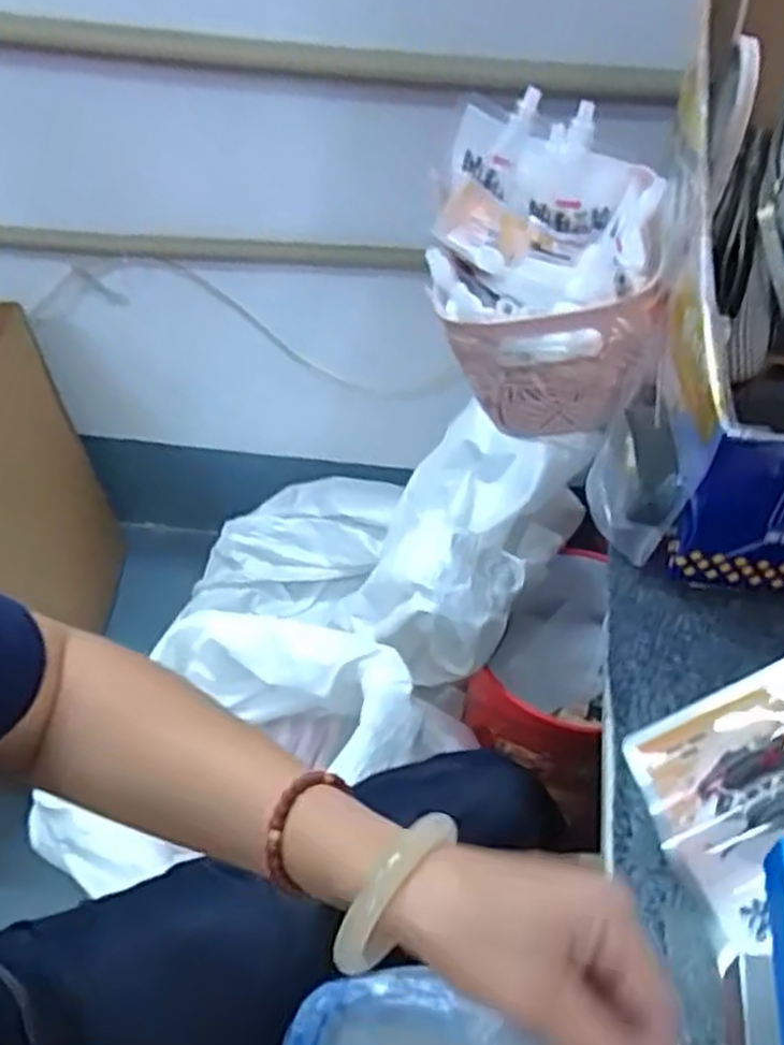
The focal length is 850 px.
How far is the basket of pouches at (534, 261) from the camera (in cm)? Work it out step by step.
Endpoints: (529, 85), (529, 438)
Real span ~ 27.4 cm
Span in pixels = 438 - 85 = 353 px
Depth = focal length * real span / span in pixels = 850 * 27.4 / 353 = 66.0 cm
